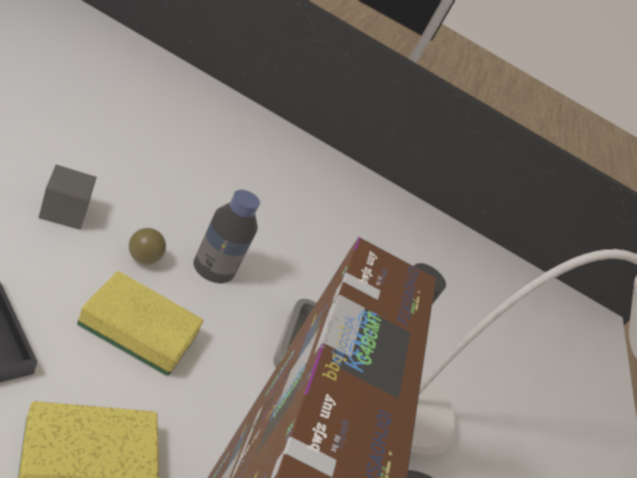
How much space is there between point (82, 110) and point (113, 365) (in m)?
0.413

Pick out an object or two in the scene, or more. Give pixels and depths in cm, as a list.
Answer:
- ball (147,246): 70.6 cm
- sponge (140,322): 63.6 cm
- bottle (228,238): 71.8 cm
- block (67,197): 69.9 cm

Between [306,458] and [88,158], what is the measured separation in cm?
64.8

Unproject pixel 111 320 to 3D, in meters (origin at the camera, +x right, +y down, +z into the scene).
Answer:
(-0.191, 0.075, 0.624)

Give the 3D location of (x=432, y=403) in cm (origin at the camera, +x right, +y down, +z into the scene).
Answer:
(12.4, 18.0, 73.8)

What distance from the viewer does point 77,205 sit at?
706 mm

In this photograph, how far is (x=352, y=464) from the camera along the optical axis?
27.3 cm

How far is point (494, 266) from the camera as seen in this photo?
1053 millimetres

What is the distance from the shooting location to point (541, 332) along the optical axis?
38.29 inches

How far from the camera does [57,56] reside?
0.961 meters

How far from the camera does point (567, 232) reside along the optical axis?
1.064m

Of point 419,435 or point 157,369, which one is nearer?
point 157,369

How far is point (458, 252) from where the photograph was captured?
103.7 cm

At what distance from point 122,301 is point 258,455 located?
357 mm

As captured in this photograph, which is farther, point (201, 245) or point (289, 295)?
point (289, 295)

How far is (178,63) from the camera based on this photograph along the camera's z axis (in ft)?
3.607

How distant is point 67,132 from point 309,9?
0.403 meters

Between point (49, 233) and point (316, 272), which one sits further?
point (316, 272)
